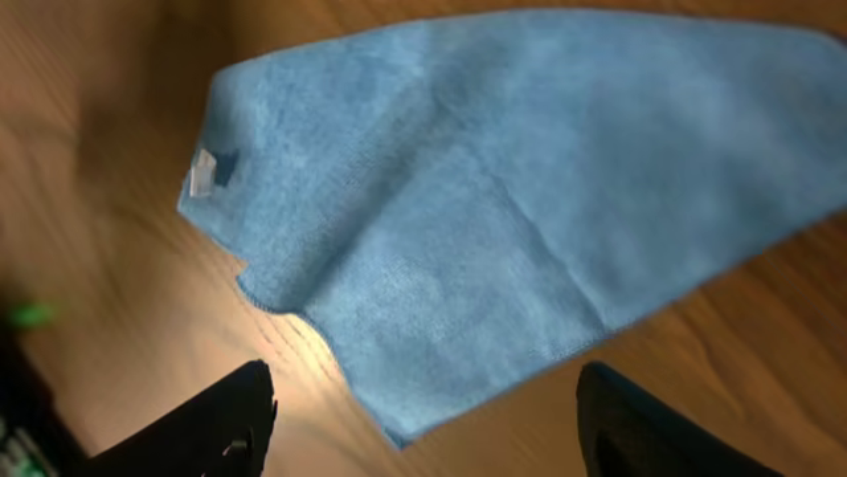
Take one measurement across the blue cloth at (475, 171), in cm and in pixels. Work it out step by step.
Real span ≈ 28.1 cm
Edges: (245, 293), (755, 24)
Span in the image = √((755 − 245)² + (293 − 24)²) = 577 px
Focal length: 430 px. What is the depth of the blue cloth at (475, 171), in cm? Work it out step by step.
Distance = focal length × real span ÷ span in the image = 430 × 28.1 ÷ 577 = 20.9 cm
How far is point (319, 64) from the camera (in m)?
0.249
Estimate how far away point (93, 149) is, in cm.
31.5
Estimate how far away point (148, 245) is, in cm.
30.8
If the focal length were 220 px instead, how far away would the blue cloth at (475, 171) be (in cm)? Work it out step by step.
Distance = focal length × real span ÷ span in the image = 220 × 28.1 ÷ 577 = 10.7 cm
